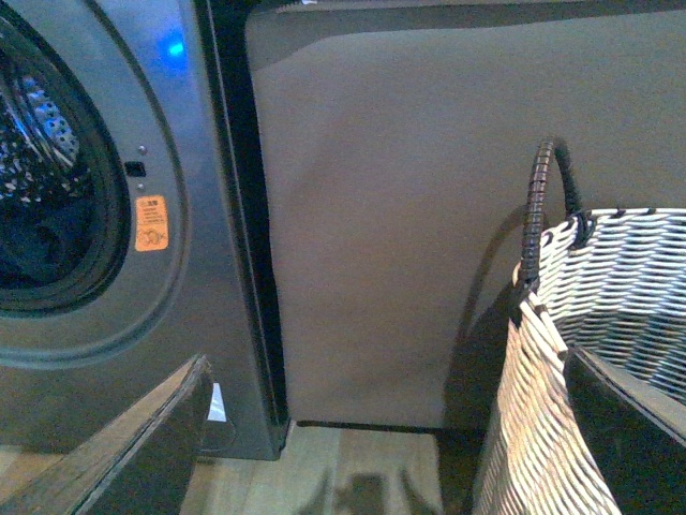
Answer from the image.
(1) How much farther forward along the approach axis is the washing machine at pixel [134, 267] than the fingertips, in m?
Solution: Around 0.272 m forward.
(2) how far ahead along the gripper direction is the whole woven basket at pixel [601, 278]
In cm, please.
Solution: Close to 26.1 cm.
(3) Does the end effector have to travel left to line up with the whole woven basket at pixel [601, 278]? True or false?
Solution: False.
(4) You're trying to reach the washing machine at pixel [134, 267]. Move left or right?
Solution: That's left.
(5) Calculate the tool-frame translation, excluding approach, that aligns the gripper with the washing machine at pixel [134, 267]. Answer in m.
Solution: Move the gripper 0.208 m left and 0.138 m down.
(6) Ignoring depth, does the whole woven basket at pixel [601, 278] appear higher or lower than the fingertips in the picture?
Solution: In the picture, the whole woven basket at pixel [601, 278] appears higher than the fingertips.
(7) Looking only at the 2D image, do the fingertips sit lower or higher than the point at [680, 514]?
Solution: In the 2D image, the fingertips appear higher than the point at [680, 514].
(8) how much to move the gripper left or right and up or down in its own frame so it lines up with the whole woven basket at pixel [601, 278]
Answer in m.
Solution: Go 0.233 m right and 0.142 m down.
